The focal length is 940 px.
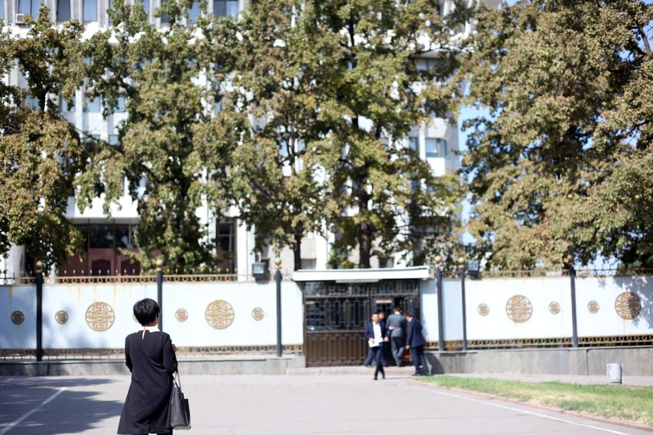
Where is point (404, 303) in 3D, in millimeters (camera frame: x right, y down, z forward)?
(2080, 2288, 25172)

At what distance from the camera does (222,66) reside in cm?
3266

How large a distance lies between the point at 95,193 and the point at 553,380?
1733 centimetres

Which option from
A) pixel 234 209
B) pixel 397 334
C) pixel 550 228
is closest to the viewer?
pixel 397 334

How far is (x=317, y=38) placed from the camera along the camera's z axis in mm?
30609

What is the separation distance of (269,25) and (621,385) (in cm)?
1705

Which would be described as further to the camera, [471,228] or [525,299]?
[471,228]

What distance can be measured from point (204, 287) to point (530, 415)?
12388 mm

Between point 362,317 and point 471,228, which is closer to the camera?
point 362,317

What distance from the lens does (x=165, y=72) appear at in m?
31.4

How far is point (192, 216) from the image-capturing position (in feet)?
107

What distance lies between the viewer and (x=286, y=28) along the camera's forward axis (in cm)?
3164

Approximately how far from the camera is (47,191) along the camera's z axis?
29734 mm

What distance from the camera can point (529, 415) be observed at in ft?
46.9

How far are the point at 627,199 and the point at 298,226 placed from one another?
36.6ft

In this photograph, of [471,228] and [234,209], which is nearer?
[471,228]

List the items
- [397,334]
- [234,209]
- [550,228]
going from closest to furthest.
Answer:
[397,334] → [550,228] → [234,209]

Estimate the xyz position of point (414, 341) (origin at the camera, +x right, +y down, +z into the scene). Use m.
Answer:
(2.21, 3.09, 23.58)

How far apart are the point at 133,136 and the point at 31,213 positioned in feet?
13.5

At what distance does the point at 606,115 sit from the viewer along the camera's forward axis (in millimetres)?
26500

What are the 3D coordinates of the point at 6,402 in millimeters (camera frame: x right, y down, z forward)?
(-5929, 3427, 17484)

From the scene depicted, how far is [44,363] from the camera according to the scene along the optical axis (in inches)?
952

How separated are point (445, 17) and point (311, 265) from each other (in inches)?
896
